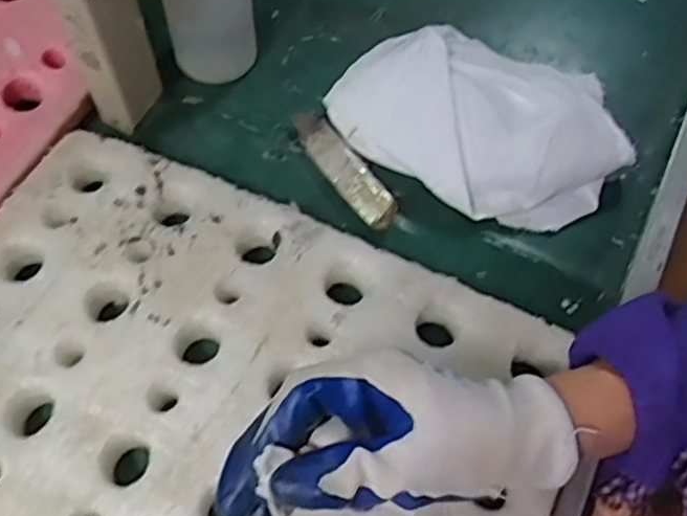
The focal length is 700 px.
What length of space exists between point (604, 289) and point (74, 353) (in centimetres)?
33.4

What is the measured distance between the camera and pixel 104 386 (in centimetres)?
39.6

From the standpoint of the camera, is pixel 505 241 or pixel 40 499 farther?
pixel 505 241

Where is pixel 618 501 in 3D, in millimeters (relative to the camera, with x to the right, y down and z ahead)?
(163, 145, 414)

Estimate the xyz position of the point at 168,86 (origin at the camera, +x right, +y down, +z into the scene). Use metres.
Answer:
(-0.131, -0.129, 0.530)

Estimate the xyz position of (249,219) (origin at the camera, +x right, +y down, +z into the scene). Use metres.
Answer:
(-0.059, -0.025, 0.447)

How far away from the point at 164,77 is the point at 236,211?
0.148 meters

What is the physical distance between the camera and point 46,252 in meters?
0.436

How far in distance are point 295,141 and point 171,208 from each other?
10.4 centimetres

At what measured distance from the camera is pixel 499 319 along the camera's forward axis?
0.422 meters

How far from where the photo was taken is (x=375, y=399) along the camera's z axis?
1.033 feet

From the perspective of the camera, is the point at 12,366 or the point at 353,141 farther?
the point at 353,141

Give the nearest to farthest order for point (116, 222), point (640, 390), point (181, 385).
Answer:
point (640, 390) < point (181, 385) < point (116, 222)

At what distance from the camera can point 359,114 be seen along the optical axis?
50.4cm

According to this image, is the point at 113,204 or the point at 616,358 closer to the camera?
the point at 616,358

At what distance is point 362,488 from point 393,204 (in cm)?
23.1

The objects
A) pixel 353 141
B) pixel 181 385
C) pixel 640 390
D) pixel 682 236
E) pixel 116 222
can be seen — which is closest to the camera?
pixel 640 390

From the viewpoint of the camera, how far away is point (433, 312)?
16.80 inches

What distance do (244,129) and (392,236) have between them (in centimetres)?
13.9

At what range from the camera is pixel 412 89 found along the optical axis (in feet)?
1.612

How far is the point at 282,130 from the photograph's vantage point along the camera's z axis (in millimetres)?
518

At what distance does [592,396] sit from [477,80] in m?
0.241

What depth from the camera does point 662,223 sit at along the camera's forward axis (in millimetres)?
500
